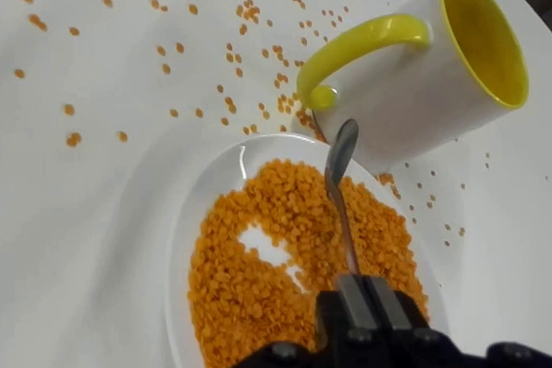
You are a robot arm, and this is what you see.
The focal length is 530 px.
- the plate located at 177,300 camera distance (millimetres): 216
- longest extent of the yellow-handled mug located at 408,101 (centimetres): 12
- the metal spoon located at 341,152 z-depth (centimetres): 25
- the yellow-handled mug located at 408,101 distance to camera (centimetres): 28
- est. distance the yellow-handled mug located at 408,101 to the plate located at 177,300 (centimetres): 16
